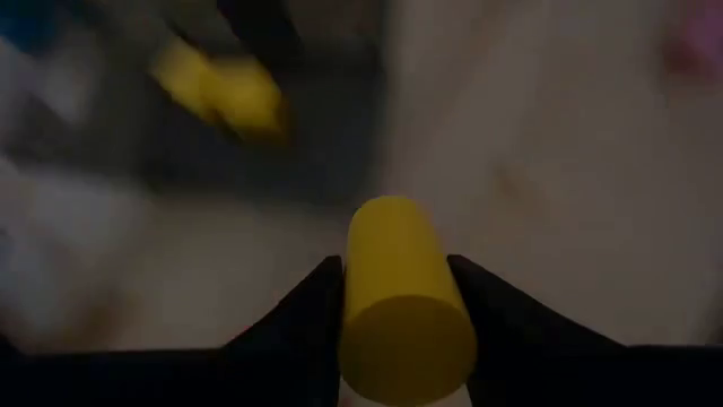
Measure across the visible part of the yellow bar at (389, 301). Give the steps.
Physical size ~ 2.5 cm
Edges: (345, 301), (462, 301)
Size in the image = 462 - 345 = 117 px
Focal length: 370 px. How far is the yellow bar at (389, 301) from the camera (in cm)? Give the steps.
Depth = focal length * physical size / size in the image = 370 * 2.5 / 117 = 7.9 cm
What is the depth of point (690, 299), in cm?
21.1
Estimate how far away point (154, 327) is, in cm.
24.6
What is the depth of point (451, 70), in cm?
25.6
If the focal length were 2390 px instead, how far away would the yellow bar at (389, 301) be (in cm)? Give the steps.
Depth = focal length * physical size / size in the image = 2390 * 2.5 / 117 = 51.1 cm
